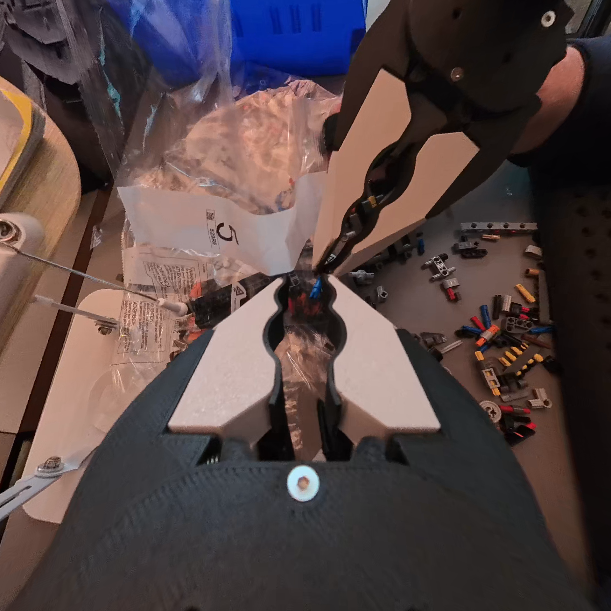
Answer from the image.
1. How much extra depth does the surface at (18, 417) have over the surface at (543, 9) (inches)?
Just about 6.2 inches.
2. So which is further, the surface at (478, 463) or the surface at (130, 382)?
I think the surface at (130, 382).
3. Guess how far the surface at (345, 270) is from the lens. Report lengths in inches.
I'd say 6.1 inches.
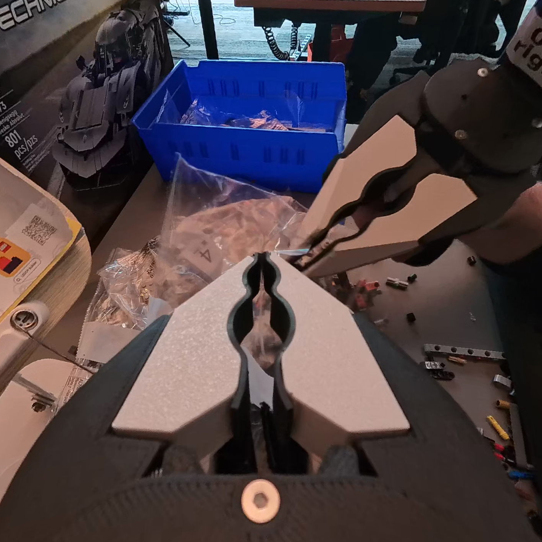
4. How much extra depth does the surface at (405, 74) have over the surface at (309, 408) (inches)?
Just about 85.3 inches.
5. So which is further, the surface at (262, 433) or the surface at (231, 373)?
I think the surface at (262, 433).
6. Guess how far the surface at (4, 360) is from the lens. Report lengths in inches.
I'd say 5.7 inches.
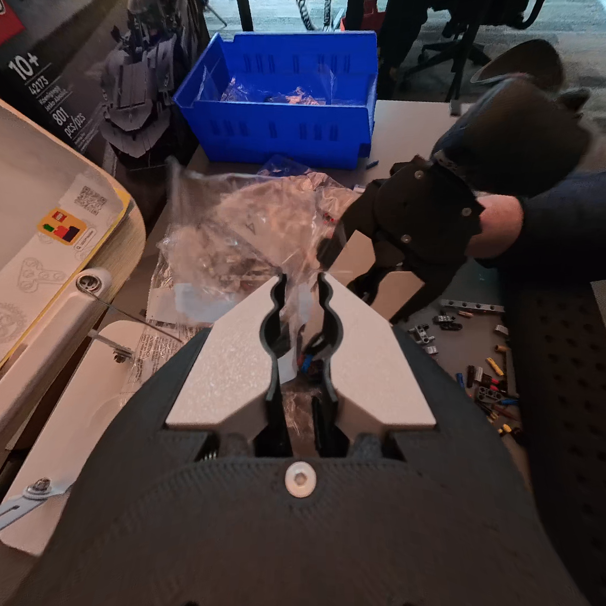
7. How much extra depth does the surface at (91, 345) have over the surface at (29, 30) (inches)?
Just about 3.7 inches.
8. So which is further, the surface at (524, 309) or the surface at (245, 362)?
I think the surface at (524, 309).
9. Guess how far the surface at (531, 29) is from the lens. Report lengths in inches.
I'd say 78.1 inches.
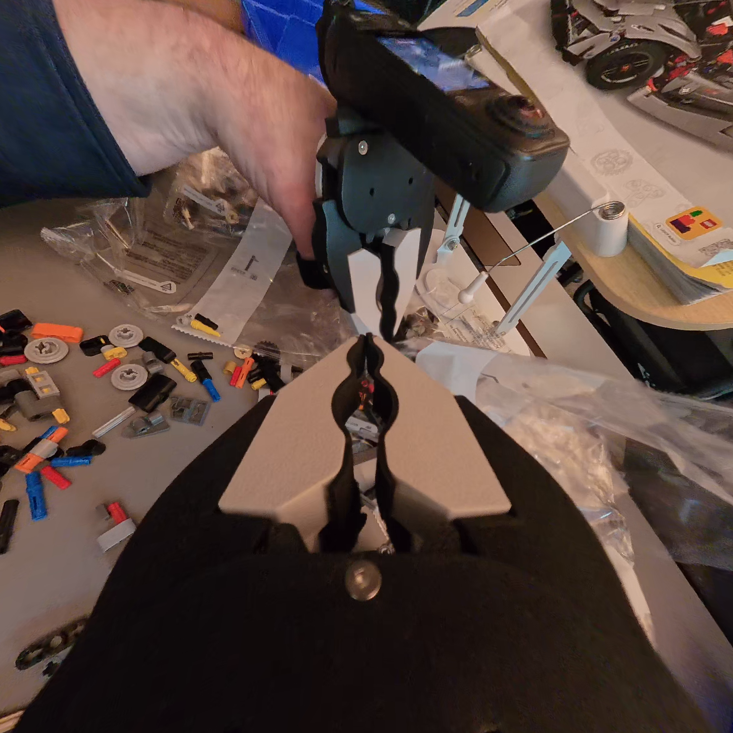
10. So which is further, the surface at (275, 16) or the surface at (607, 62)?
I think the surface at (275, 16).
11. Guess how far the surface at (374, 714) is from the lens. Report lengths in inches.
I'd say 1.5 inches.
